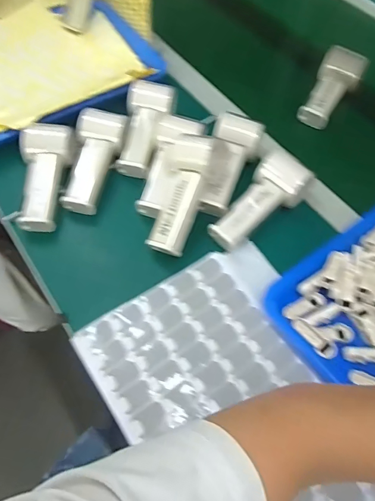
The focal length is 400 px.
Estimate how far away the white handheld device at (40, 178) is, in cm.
52.8
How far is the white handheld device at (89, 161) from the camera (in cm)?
54.4
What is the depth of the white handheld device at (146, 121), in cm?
57.3
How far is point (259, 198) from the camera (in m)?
0.485
